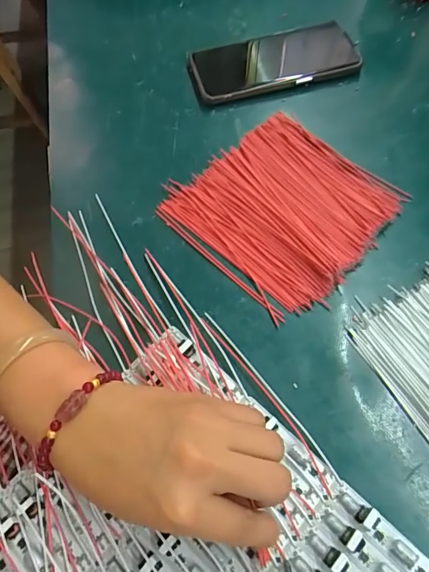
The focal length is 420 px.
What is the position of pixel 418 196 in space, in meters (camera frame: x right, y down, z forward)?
(0.170, -0.074, 0.352)

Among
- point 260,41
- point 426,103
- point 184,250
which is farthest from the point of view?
point 260,41

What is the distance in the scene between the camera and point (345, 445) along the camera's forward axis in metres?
0.272

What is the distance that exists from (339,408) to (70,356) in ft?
0.578

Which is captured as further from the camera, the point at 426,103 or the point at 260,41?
the point at 260,41

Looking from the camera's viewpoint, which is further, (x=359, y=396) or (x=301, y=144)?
(x=301, y=144)

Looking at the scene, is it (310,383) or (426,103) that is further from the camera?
(426,103)

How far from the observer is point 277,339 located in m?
0.307

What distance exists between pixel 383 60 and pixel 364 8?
0.091 m

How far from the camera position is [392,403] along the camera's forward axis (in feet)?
0.922

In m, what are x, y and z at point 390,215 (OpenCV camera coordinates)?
(0.140, -0.056, 0.337)

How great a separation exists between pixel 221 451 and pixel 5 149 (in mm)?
1366

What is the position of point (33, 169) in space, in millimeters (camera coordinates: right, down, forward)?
(-557, -359, 1298)

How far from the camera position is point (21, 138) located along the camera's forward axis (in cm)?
125.2

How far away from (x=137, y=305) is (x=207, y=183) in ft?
0.402

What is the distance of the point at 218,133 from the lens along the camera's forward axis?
15.51 inches

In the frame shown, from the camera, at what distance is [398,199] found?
346mm

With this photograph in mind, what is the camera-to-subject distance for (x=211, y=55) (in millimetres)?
435

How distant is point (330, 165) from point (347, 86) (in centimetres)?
11.5

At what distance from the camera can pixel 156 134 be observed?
402 millimetres

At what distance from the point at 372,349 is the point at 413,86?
0.880 ft

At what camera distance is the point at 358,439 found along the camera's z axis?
27.3 cm

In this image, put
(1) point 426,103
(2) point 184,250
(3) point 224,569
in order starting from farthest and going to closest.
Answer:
(1) point 426,103 → (2) point 184,250 → (3) point 224,569
